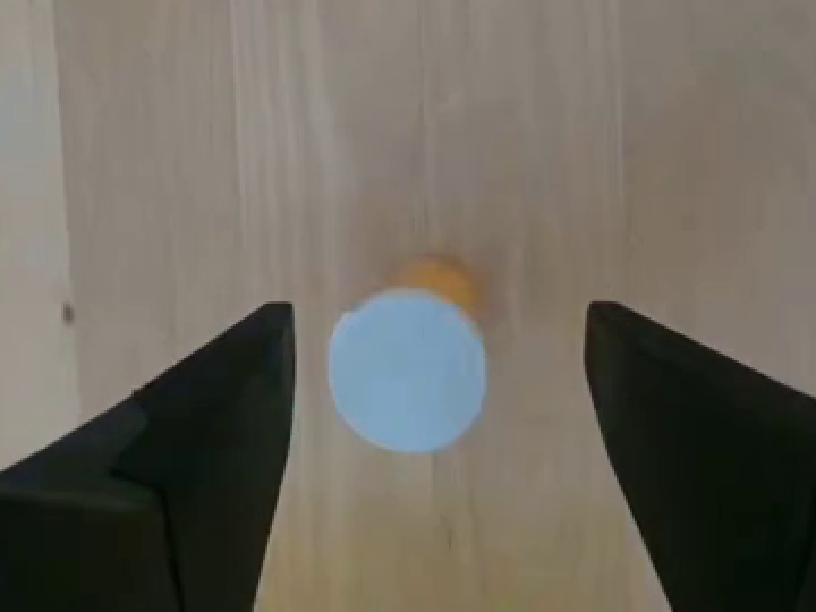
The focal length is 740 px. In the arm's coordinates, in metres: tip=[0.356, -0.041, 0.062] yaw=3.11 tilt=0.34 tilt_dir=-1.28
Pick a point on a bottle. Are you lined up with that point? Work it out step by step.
Bottle: at (409, 372)
Going straight down, the gripper lands at: (447, 327)
Gap right in the image ≈ -0.006 m
Gap up in the image ≈ -0.007 m
Image right, in the arm's axes = (cos(yaw), sin(yaw)) = (cos(3.11), sin(3.11)) = (-1.000, 0.032)
Image up, in the arm's axes = (-sin(yaw), cos(yaw)) = (-0.032, -1.000)
Move = gap right · image right + gap up · image up = -0.006 · (-1.000, 0.032) + (-0.007) · (-0.032, -1.000) = (0.006, 0.007) m
New position = tip + move = (0.356, -0.041) + (0.006, 0.007) = (0.362, -0.034) m
Length of the move = √(0.006² + 0.007²) = 0.009 m
Lined up (within 0.02 m)? 0.009 < 0.02, so yes
